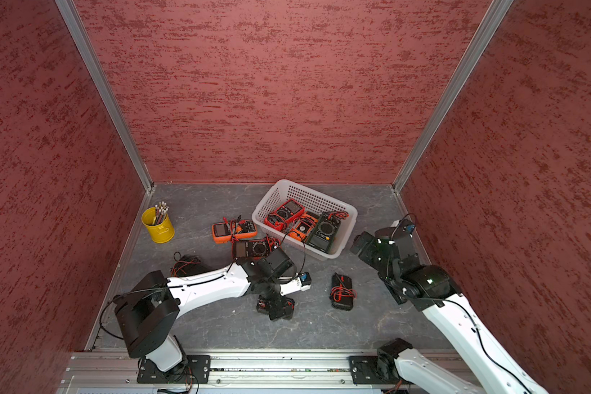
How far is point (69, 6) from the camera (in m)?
0.715
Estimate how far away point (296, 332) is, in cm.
82.7
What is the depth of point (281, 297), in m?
0.725
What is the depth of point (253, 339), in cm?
81.1
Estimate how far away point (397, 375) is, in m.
0.643
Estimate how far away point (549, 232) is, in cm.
61.1
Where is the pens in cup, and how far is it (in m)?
(161, 208), 0.912 m
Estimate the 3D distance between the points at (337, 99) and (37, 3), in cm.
89.5
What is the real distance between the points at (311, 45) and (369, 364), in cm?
97.1
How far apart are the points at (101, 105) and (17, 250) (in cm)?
55.7
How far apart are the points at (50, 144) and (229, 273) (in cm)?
59.4
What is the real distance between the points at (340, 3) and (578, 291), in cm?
89.0
